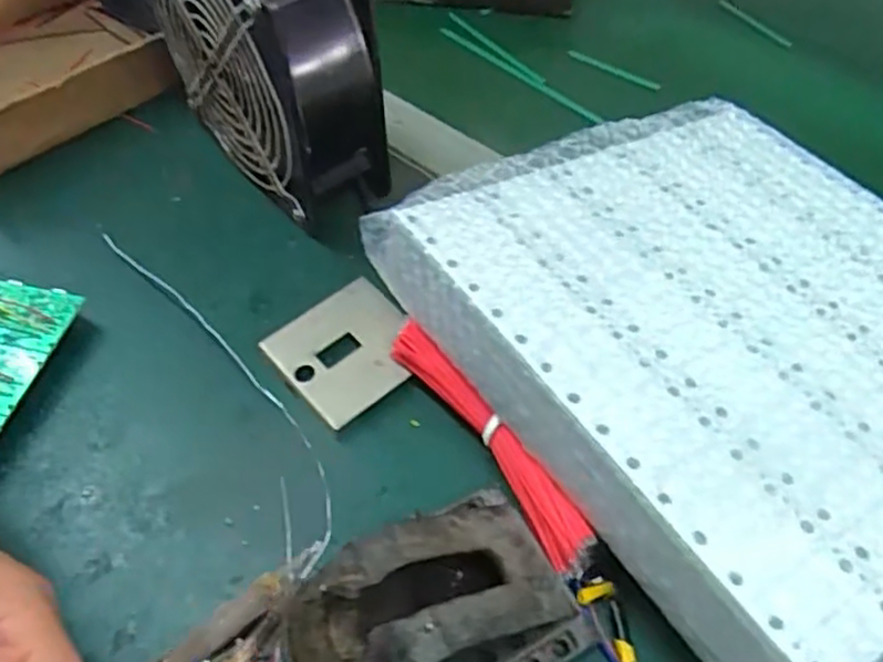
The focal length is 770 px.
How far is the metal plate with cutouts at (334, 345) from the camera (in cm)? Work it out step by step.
Edge pixels: (293, 388), (399, 310)
True size ≈ 6.4 cm
Size in pixels = √((399 - 293)² + (388 - 310)²) = 132 px
Distance = focal length × true size / size in pixels = 770 × 6.4 / 132 = 37.3 cm
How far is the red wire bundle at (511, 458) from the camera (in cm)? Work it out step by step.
Edge pixels: (401, 327), (584, 567)
True size ≈ 12.7 cm
Size in pixels = √((584 - 401)² + (567 - 327)²) = 302 px
Distance = focal length × true size / size in pixels = 770 × 12.7 / 302 = 32.4 cm
